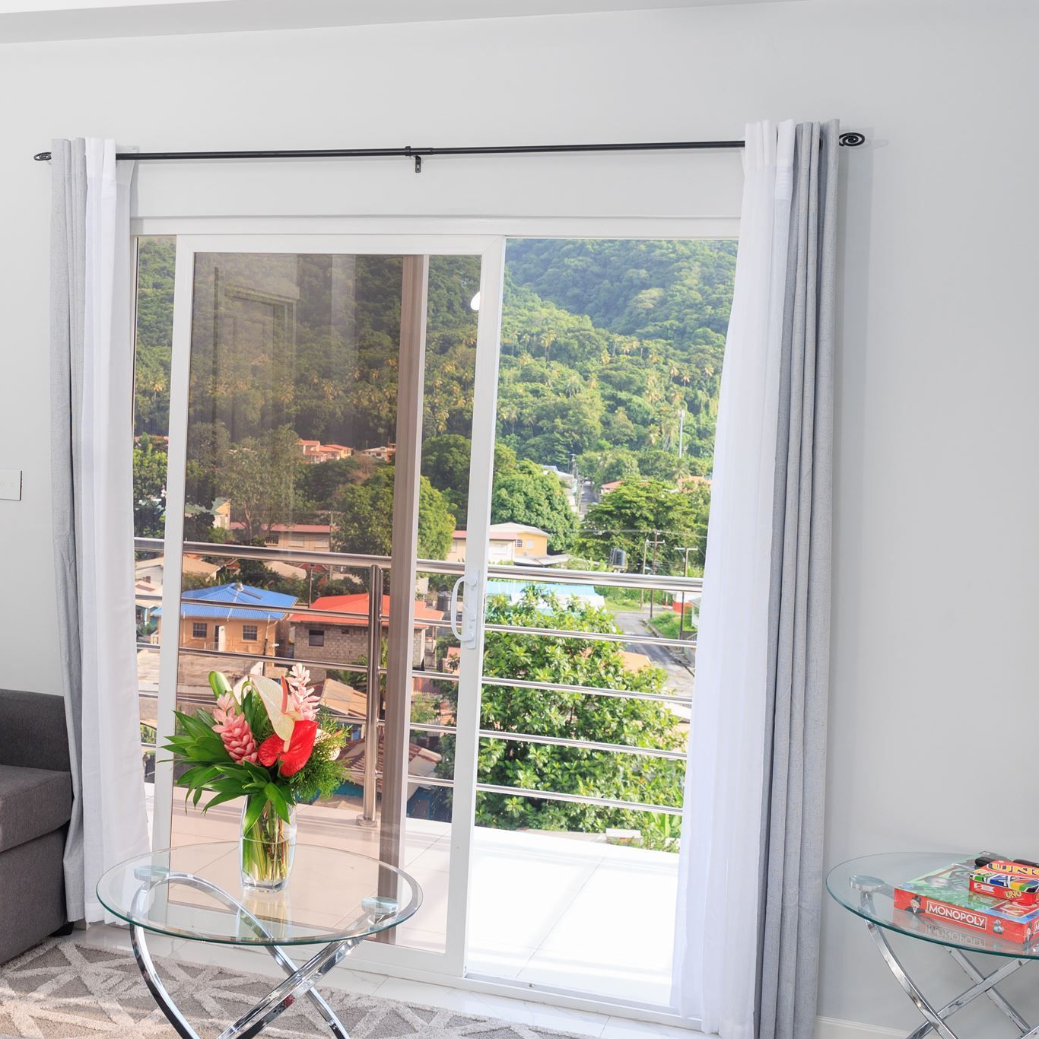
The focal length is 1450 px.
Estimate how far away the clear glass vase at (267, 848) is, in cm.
306.8
